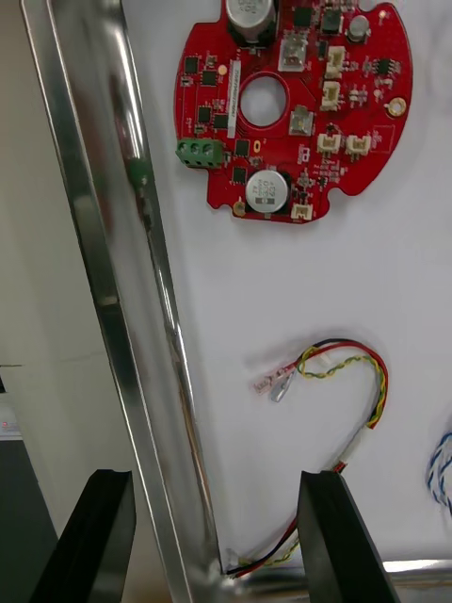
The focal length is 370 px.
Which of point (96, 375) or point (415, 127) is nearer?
point (415, 127)

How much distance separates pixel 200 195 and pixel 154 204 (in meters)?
0.02

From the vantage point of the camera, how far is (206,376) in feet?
0.61

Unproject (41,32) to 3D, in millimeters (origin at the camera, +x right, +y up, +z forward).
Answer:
(-59, 90, 122)

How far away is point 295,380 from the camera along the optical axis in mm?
183

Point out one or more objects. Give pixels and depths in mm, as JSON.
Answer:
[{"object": "metal tray", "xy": [104, 235], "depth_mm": 140}, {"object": "table", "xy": [37, 283], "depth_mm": 180}, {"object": "round red circuit board", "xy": [292, 103], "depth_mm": 142}]

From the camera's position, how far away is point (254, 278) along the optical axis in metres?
0.17

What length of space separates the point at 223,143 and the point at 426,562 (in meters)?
0.25

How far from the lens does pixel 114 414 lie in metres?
0.20

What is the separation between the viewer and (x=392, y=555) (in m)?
0.21

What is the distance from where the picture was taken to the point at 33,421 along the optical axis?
20.4cm

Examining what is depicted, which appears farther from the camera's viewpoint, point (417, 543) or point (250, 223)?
point (417, 543)

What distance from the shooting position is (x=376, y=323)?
0.17 m

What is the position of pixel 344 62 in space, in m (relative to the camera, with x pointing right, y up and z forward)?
(0.046, 0.087, 0.134)

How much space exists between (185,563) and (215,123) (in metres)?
0.21

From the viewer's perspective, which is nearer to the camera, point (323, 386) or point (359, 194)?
point (359, 194)

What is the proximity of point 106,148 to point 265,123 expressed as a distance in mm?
63

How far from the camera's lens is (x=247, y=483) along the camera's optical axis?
202mm
